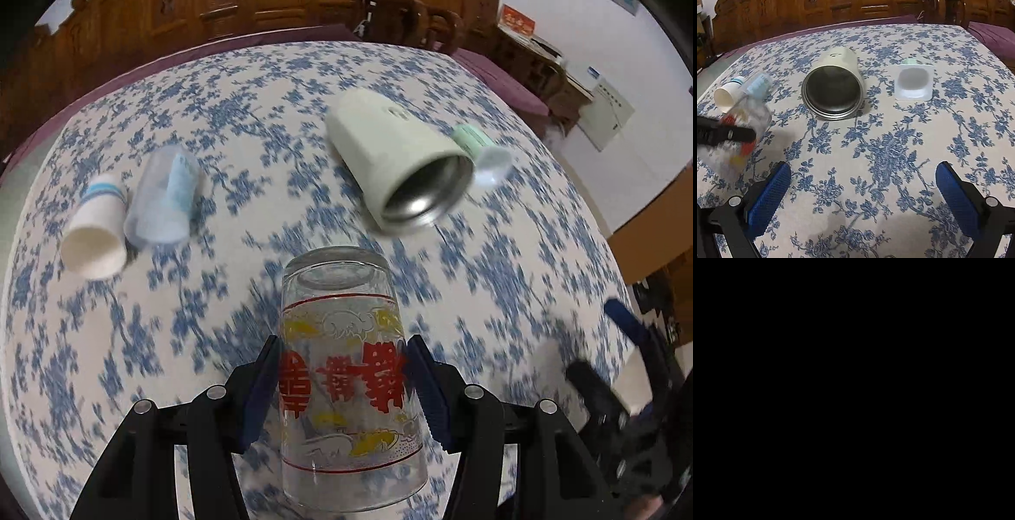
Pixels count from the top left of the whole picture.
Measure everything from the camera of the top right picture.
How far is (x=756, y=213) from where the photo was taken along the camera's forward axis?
0.069 m

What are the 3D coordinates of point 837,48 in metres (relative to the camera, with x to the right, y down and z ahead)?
(-0.037, -0.153, 0.315)

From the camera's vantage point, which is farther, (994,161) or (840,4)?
(840,4)

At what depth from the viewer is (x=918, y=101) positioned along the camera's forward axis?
282mm

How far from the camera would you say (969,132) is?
8.72 inches

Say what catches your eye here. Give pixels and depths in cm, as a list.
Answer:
- purple cushion (1009, 43): 60.2 cm

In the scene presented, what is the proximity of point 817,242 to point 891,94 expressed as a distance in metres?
0.254

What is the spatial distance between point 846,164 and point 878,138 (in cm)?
5.8

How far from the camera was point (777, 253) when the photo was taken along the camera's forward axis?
15.1cm

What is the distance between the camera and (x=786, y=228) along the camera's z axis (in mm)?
173

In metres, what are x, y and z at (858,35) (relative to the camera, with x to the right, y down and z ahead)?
(0.009, -0.323, 0.557)

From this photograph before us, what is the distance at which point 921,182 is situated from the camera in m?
0.190

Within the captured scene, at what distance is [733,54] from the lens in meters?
1.246

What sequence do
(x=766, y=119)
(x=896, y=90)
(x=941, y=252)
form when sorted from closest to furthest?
(x=941, y=252) → (x=766, y=119) → (x=896, y=90)

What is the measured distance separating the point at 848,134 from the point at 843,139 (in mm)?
11

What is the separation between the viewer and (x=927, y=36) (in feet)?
1.587

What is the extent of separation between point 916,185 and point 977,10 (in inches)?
57.49

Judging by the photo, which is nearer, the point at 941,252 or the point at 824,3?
the point at 941,252
